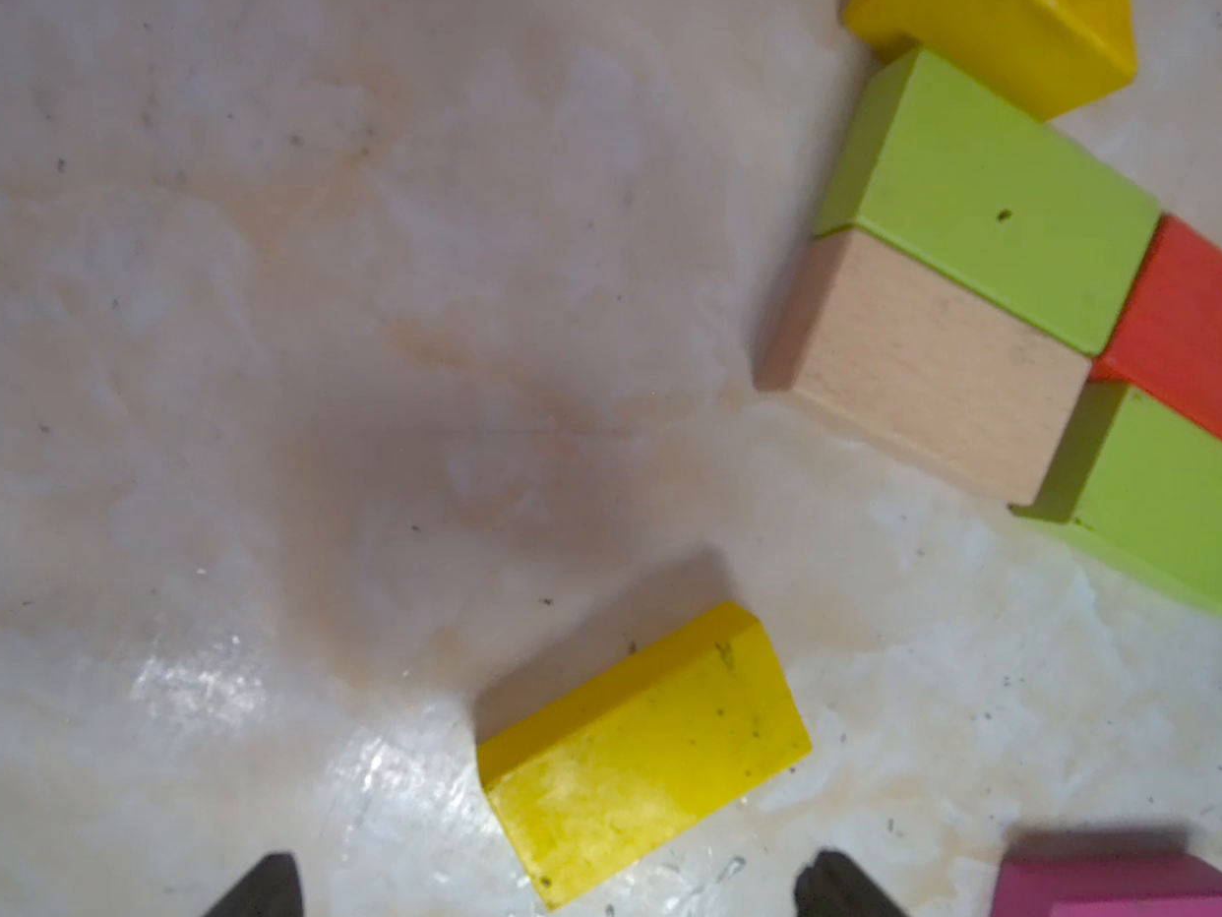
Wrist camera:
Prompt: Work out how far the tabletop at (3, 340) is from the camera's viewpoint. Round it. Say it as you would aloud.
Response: Four inches

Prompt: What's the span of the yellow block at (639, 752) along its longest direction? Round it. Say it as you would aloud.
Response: Two inches

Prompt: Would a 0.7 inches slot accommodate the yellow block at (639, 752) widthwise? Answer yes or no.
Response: No

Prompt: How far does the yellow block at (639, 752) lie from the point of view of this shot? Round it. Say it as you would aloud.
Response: Five inches

